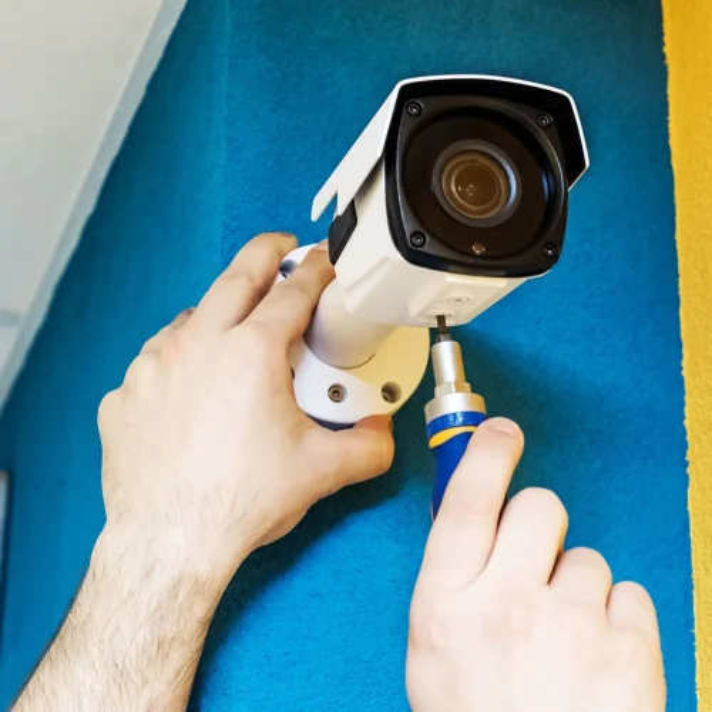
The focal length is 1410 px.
the cctv camera located at (437, 224)/the camera mounting bracket located at (362, 379) closer to camera: the cctv camera
distance between the camera mounting bracket located at (362, 379) and the camera lens located at (476, 184): 7.0 inches
the screwdriver located at (450, 410) real width: 1.2 inches
width across the camera mounting bracket located at (362, 379): 4.1 inches
lens-to-black camera faceplate located at (493, 128) distance: 26.3 inches
